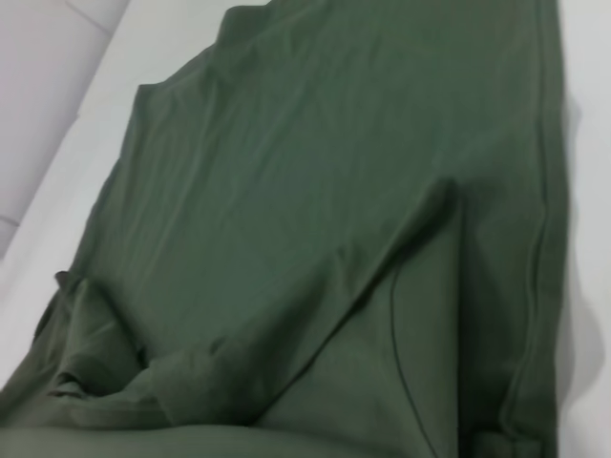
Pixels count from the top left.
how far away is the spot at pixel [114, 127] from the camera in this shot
78.6 centimetres
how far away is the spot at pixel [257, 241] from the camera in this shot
36.8 centimetres
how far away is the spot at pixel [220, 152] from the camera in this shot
45.7 centimetres
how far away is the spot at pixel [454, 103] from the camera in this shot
30.4 centimetres
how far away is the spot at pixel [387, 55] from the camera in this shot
36.8 centimetres
